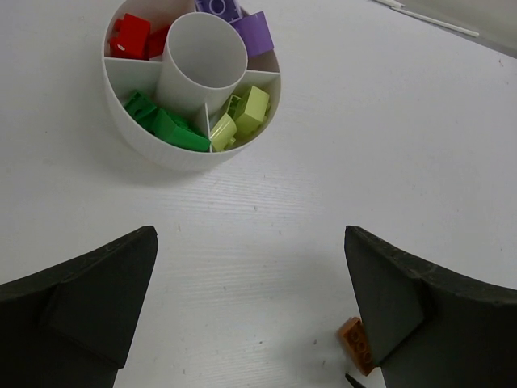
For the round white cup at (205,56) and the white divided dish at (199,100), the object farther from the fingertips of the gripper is the round white cup.
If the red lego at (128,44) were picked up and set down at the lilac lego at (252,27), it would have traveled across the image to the right.
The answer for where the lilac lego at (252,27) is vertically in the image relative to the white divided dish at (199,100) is up.
